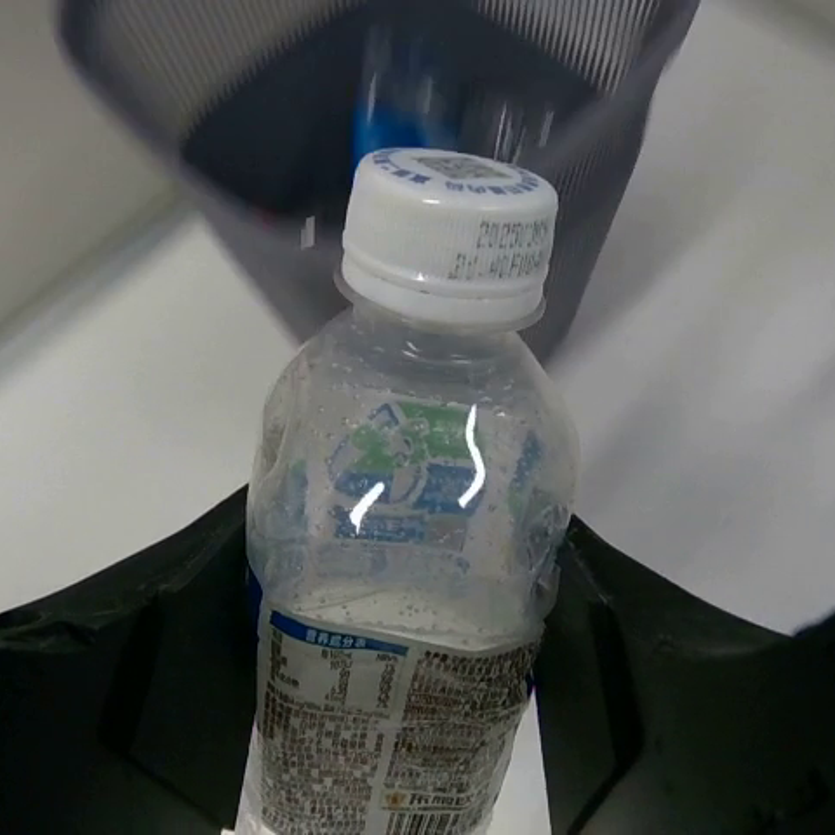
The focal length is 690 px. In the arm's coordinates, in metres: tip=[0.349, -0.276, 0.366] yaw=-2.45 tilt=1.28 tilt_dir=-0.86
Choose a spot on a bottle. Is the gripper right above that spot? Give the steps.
Bottle: at (413, 487)
Going straight down, the gripper lands at: (401, 500)
Error right in the picture ≈ 0.008 m
Error up in the picture ≈ -0.013 m
Picture right, in the arm's axes = (cos(yaw), sin(yaw)) = (cos(-2.45), sin(-2.45)) = (-0.770, -0.638)
Picture up, in the arm's axes = (-sin(yaw), cos(yaw)) = (0.638, -0.770)
Move = error right * picture right + error up * picture up = 0.008 * (-0.770, -0.638) + (-0.013) * (0.638, -0.770) = (-0.014, 0.005) m
New position = tip + move = (0.349, -0.276) + (-0.014, 0.005) = (0.335, -0.271) m
Length of the move = sqrt((-0.014)^2 + 0.005^2) = 0.015 m
Lined up (within 0.02 m)? 0.015 < 0.02, so yes
